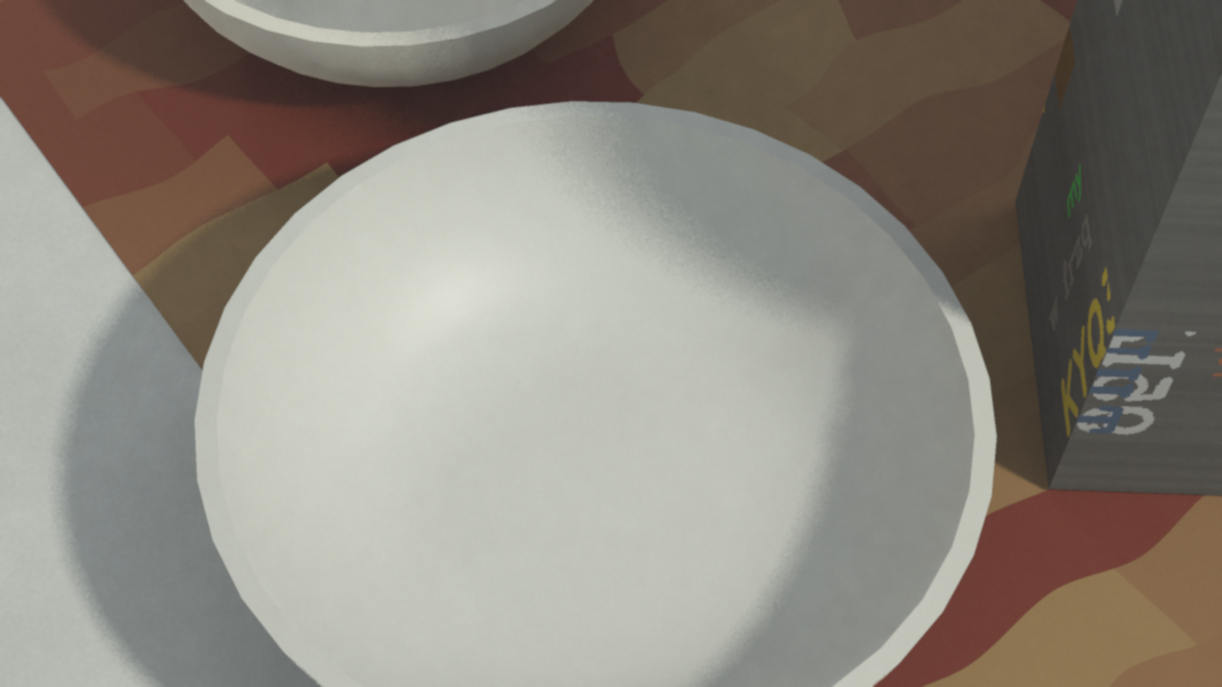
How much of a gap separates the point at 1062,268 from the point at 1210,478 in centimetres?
3.9

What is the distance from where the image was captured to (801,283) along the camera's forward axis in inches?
11.52

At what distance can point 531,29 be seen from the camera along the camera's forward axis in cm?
30.8

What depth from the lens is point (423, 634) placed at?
267 millimetres

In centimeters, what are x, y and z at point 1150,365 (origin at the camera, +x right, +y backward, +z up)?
(7.5, -26.0, -0.3)

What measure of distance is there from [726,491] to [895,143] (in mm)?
80

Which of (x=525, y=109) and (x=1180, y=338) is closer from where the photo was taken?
(x=1180, y=338)

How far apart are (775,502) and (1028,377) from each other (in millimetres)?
50

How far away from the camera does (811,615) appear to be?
0.267 meters

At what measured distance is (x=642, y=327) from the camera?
0.300 meters

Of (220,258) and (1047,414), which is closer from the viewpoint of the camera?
(1047,414)

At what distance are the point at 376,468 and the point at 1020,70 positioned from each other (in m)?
0.141

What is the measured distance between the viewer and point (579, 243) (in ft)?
0.986

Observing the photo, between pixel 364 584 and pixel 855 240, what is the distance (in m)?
0.090

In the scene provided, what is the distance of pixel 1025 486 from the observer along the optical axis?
0.290 m

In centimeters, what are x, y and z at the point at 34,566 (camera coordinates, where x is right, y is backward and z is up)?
(-8.6, -27.9, -3.3)

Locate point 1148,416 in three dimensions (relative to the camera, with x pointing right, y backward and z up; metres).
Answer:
(0.078, -0.271, -0.011)

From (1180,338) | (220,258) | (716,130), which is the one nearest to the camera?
(1180,338)

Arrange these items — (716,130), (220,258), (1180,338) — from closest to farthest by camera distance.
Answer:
(1180,338) → (716,130) → (220,258)

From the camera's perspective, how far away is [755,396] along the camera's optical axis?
29.3 cm

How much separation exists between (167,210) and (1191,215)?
0.558 ft

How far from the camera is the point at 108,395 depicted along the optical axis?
0.973 ft

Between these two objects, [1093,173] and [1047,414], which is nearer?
[1093,173]
